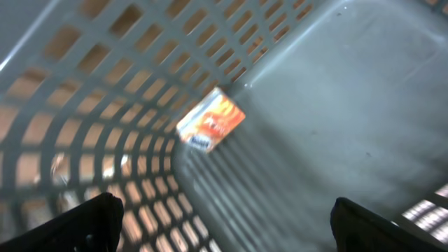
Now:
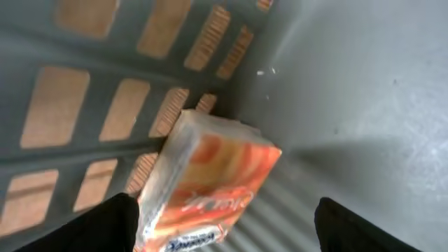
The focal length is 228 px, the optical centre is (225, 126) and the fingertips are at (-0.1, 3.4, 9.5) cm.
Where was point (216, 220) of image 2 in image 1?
[212, 136]
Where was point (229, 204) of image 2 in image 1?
[219, 129]
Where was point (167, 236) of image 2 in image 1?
[192, 134]
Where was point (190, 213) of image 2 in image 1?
[205, 125]
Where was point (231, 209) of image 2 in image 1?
[219, 133]
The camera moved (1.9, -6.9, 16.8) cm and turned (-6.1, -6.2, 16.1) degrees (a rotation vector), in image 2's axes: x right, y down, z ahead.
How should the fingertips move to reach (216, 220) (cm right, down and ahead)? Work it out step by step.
Same point in image 1: (212, 136)
Lens distortion: small
Without the rotation = (212, 136) rotated by (6.1, 6.2, -16.1) degrees = (236, 112)
Parallax in y = 112 - 220 = -108 px
Pixels from centre = 112 - 126 = -14 px
Depth = (focal length · move down - pixels from centre · move ahead) / parallax = (228 · (-6.9) - (-14) · 16.8) / (-108) = (-1573.2 - (-235.2)) / (-108) = -1338 / (-108) = 12.4 cm
Right of the camera = (x - centre x) · depth / focal length = (216 - 225) · 12.4 / 228 = -0.5 cm
Down from the camera = (y - centre y) · depth / focal length = (220 - 126) · 12.4 / 228 = 5.1 cm
From the fingertips = (right, down, depth) - fingertips = (-0.5, 5.1, 12.4) - (-0.1, 3.4, 9.5) = (-0.4, 1.7, 2.9) cm
If I closed now, would that point be between the fingertips? no
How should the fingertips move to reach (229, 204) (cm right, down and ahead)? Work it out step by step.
Same point in image 1: (219, 129)
Lens distortion: small
Without the rotation = (219, 129) rotated by (6.1, 6.2, -16.1) degrees = (241, 103)
Parallax in y = 103 - 204 = -101 px
Pixels from centre = 103 - 126 = -23 px
Depth = (focal length · move down - pixels from centre · move ahead) / parallax = (228 · (-6.9) - (-23) · 16.8) / (-101) = (-1573.2 - (-386.4)) / (-101) = -1186.8 / (-101) = 11.8 cm
Right of the camera = (x - centre x) · depth / focal length = (229 - 225) · 11.8 / 228 = 0.2 cm
Down from the camera = (y - centre y) · depth / focal length = (204 - 126) · 11.8 / 228 = 4.0 cm
From the fingertips = (right, down, depth) - fingertips = (0.2, 4.0, 11.8) - (-0.1, 3.4, 9.5) = (0.3, 0.6, 2.3) cm
If I closed now, would that point be between the fingertips? no
